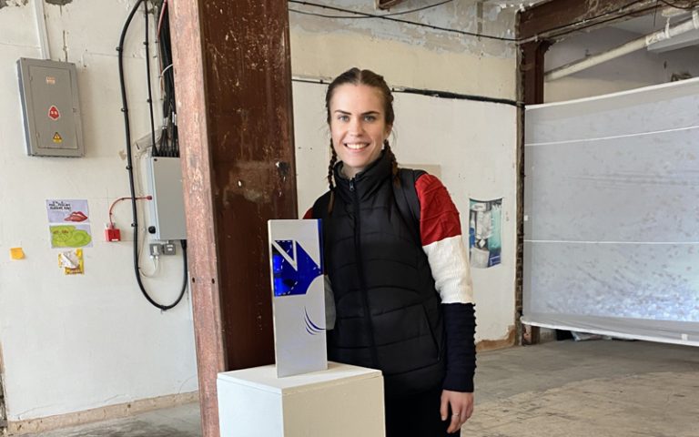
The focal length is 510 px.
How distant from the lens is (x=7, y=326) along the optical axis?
276 cm

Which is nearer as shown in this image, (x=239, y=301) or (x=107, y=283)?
(x=239, y=301)

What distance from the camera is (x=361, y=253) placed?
116 centimetres

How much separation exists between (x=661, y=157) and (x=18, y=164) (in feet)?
13.9

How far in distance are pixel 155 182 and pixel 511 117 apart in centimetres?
307

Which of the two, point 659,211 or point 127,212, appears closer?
point 127,212

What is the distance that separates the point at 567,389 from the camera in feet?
10.8

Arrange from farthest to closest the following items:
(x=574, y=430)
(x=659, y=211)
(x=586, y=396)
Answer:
(x=659, y=211)
(x=586, y=396)
(x=574, y=430)

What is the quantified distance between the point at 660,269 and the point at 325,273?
11.8 ft

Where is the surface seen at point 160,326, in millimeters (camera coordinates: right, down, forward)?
(-1161, 663, 3145)

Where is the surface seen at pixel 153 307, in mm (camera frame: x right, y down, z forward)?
(-1195, 541, 3117)

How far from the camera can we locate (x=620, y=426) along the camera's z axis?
264cm

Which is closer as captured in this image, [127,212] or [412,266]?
[412,266]

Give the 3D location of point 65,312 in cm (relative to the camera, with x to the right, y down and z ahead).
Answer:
(-160, 53, 288)

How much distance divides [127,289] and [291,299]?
2422mm

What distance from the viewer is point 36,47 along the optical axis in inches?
110

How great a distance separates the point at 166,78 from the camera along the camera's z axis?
10.2 ft

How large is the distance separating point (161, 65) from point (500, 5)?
284cm

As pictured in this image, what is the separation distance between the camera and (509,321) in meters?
4.59

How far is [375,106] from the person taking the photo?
1.16m

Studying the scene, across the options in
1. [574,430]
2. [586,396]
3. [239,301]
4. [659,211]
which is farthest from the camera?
[659,211]

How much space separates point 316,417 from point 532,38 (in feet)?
14.3

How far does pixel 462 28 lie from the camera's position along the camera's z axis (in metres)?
4.23
